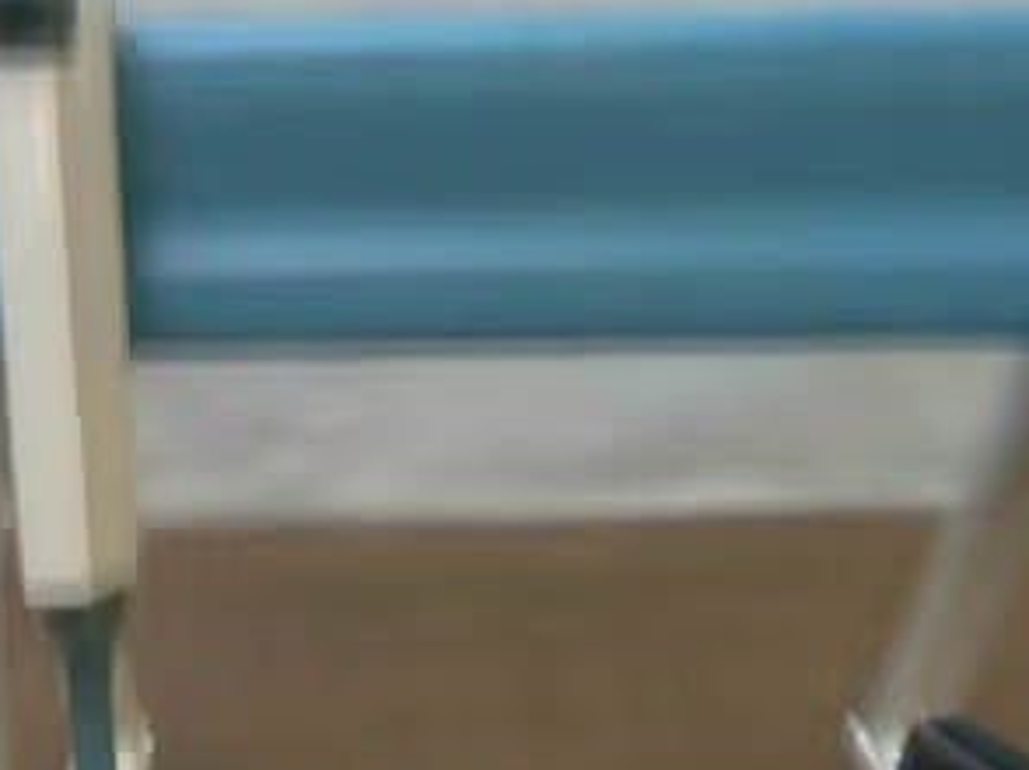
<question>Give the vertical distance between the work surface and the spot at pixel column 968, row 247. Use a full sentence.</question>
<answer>The spot at pixel column 968, row 247 is 229 millimetres above the work surface.</answer>
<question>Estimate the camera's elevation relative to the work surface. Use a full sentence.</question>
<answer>The camera is 305 millimetres above the work surface.</answer>
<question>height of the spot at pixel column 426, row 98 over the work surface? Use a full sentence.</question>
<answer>The spot at pixel column 426, row 98 is 260 millimetres above the work surface.</answer>
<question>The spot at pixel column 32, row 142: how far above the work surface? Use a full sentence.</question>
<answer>The spot at pixel column 32, row 142 is 258 millimetres above the work surface.</answer>
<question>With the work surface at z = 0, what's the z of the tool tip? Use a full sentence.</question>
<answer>To bring its tips level with the work surface, the hand must descend 236 millimetres.</answer>
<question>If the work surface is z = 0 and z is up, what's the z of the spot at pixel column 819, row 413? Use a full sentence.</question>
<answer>Relative to the work surface, the height of the spot at pixel column 819, row 413 is 47 millimetres.</answer>
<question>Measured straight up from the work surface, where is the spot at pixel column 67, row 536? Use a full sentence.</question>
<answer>Relative to the work surface, the height of the spot at pixel column 67, row 536 is 184 millimetres.</answer>
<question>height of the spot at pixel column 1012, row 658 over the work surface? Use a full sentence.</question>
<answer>Relative to the work surface, the height of the spot at pixel column 1012, row 658 is 0 millimetres.</answer>
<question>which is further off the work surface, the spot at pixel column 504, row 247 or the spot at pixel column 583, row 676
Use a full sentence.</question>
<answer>Of the spot at pixel column 504, row 247 and the spot at pixel column 583, row 676, the spot at pixel column 504, row 247 is higher.</answer>
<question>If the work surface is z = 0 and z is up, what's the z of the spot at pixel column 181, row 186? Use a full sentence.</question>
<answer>Relative to the work surface, the height of the spot at pixel column 181, row 186 is 243 millimetres.</answer>
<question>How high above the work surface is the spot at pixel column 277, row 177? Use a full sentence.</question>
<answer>The spot at pixel column 277, row 177 is 245 millimetres above the work surface.</answer>
